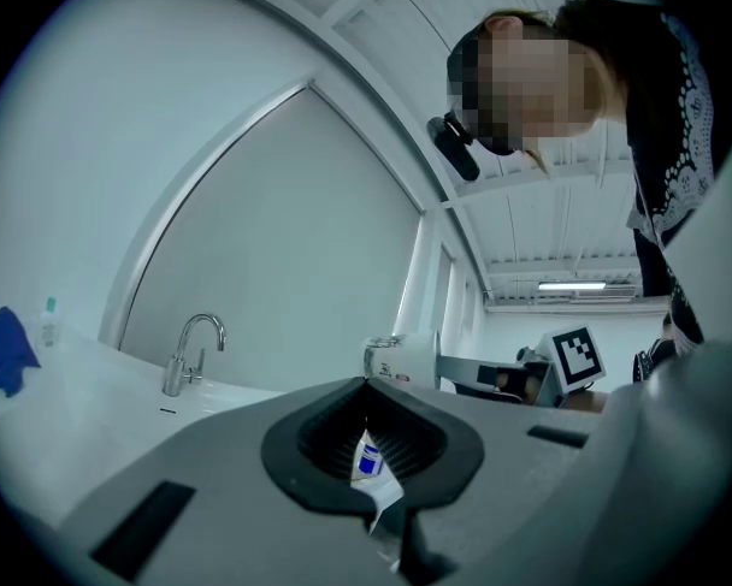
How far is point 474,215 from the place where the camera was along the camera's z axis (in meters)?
2.055

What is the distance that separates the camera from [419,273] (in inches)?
63.51

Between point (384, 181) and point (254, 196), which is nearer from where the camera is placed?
point (254, 196)

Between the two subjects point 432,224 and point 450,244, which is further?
point 450,244

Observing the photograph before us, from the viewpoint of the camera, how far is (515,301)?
11.062 ft

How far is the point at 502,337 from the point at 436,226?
2994 mm

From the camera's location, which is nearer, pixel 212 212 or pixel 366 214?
pixel 212 212

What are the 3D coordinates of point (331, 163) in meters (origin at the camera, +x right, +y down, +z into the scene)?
(-0.214, -0.816, 0.990)

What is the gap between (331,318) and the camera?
1015 mm

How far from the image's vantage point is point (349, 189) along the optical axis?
1103 mm

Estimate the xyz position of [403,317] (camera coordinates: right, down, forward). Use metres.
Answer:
(0.324, 0.206, 1.527)

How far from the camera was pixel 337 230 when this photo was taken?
1.038 meters

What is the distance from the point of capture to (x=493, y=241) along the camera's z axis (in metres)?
2.361

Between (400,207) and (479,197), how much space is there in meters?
0.928

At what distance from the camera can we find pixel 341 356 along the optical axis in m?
1.069

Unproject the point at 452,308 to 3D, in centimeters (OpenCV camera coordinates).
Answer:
(116.0, 21.1, 231.7)

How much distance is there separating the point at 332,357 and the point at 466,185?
2147mm

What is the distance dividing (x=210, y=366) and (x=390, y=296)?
122.2 centimetres

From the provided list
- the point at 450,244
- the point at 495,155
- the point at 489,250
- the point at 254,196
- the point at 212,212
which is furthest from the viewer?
the point at 489,250

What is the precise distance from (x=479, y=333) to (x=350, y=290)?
10.430ft

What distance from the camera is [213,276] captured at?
1.915 feet

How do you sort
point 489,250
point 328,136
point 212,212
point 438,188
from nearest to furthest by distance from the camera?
point 212,212
point 328,136
point 438,188
point 489,250

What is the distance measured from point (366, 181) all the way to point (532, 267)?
3009mm
